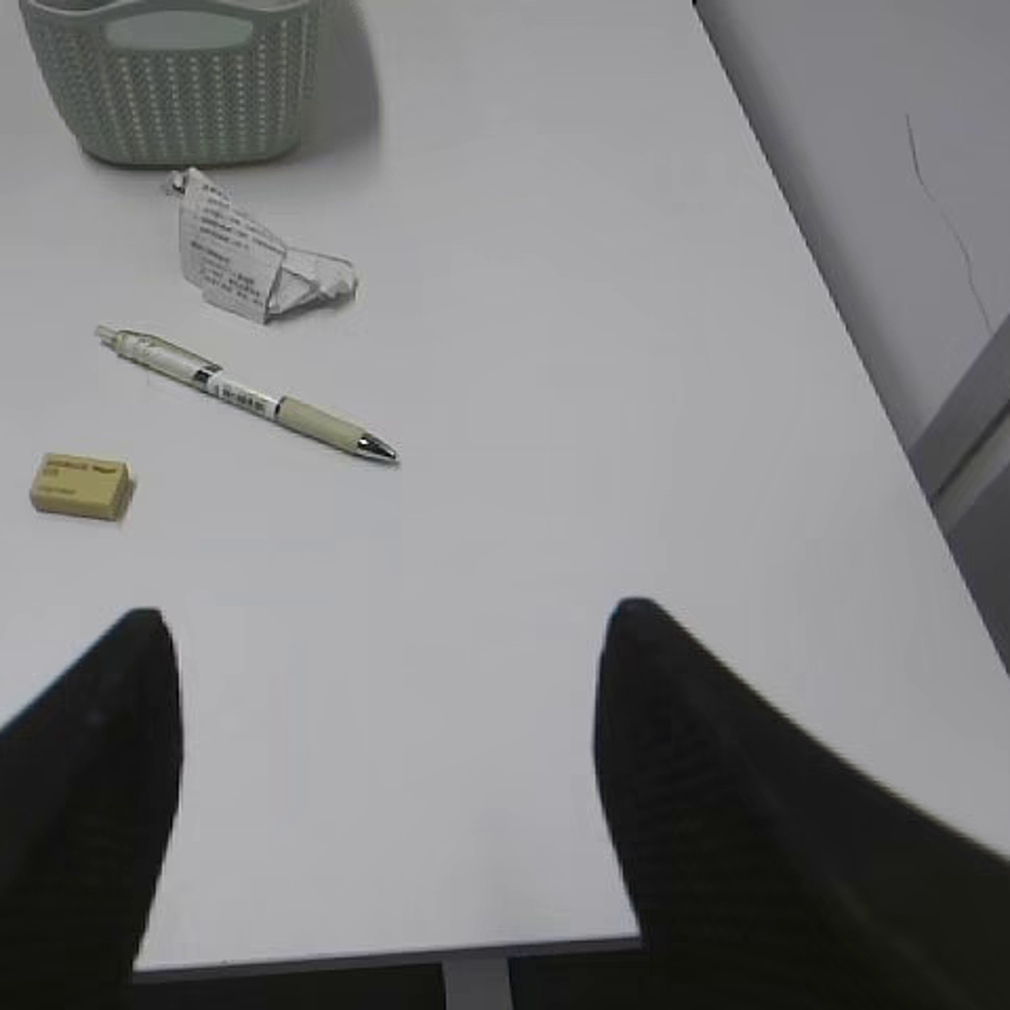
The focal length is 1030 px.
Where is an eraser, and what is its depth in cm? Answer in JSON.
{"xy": [72, 485], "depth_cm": 39.6}
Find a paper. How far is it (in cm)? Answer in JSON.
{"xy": [240, 264], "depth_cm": 46.0}
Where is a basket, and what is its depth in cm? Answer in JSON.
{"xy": [160, 83], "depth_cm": 48.4}
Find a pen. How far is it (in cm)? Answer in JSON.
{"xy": [142, 348], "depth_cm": 44.6}
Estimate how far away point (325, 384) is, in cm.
45.0
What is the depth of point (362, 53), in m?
0.609
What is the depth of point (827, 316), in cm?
49.6
